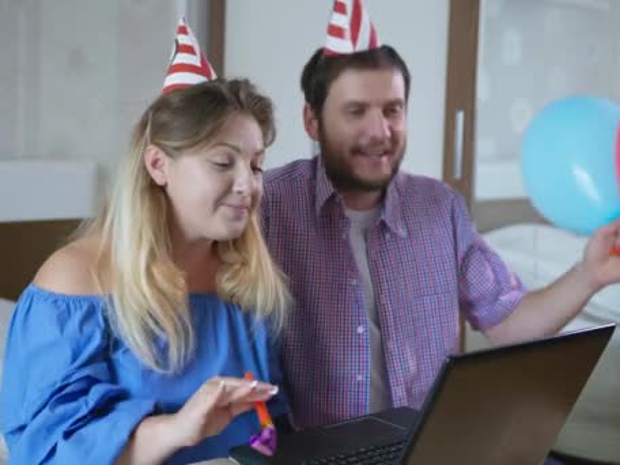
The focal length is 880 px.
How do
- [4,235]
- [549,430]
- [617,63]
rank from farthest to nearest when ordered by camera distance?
[617,63]
[4,235]
[549,430]

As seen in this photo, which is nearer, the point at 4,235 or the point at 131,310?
the point at 131,310

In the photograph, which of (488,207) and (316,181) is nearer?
(316,181)

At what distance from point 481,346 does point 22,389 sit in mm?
1780

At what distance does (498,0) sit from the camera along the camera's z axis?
268cm

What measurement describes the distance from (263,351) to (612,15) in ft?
5.72

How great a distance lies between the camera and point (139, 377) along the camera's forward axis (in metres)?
1.30

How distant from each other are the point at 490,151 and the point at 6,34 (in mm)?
1441

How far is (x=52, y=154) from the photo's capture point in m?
2.28

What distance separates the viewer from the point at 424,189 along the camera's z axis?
190cm

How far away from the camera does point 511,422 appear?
43.5 inches

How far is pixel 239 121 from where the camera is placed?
55.1 inches

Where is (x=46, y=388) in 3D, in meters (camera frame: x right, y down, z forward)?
(-0.38, 0.22, 1.25)

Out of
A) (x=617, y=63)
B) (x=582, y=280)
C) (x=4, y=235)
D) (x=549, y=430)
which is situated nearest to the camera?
(x=549, y=430)

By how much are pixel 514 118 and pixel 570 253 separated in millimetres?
446

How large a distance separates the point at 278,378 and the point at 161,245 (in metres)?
0.33

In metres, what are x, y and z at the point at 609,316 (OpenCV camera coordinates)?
(0.87, 0.24, 2.57)

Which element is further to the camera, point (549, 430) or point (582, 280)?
point (582, 280)

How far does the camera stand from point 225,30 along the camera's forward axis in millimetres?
2645

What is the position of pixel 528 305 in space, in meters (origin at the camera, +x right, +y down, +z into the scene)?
(0.45, 0.15, 1.81)

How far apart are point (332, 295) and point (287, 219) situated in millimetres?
179

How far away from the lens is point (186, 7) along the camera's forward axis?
249 centimetres

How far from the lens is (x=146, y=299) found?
4.32 ft
